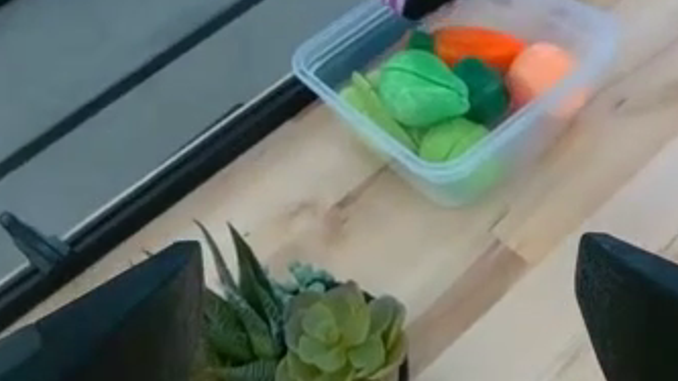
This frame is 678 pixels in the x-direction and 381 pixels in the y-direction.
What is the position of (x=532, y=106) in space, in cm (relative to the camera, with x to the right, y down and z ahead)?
(11.5, -5.0, 39.2)

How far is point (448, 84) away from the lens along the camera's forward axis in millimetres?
421

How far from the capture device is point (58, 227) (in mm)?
1737

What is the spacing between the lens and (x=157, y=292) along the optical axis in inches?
3.38

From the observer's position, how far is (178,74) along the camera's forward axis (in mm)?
2017

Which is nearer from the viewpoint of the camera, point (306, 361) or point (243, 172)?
point (306, 361)

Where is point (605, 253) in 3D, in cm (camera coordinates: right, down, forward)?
(3.9, 0.9, 9.7)

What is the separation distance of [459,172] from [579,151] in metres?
0.118

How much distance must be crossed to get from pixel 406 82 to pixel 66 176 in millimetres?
1650

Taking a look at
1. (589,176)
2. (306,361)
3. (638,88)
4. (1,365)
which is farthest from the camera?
(638,88)

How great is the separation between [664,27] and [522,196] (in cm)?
19.1

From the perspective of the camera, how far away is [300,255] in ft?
1.482

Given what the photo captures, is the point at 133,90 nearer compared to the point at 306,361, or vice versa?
the point at 306,361

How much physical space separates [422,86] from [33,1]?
8.305ft

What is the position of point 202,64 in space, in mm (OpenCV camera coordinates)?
(-424, -392, 2017)

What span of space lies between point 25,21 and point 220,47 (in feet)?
3.048

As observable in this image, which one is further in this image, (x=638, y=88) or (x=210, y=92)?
(x=210, y=92)

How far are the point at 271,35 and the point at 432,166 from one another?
1.721m

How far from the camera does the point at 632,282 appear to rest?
0.090 metres

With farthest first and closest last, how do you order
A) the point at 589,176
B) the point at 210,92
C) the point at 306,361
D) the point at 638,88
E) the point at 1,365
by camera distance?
1. the point at 210,92
2. the point at 638,88
3. the point at 589,176
4. the point at 306,361
5. the point at 1,365

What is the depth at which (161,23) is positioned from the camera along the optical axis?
2.216m

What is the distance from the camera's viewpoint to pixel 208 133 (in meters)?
0.524

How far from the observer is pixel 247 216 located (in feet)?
1.584
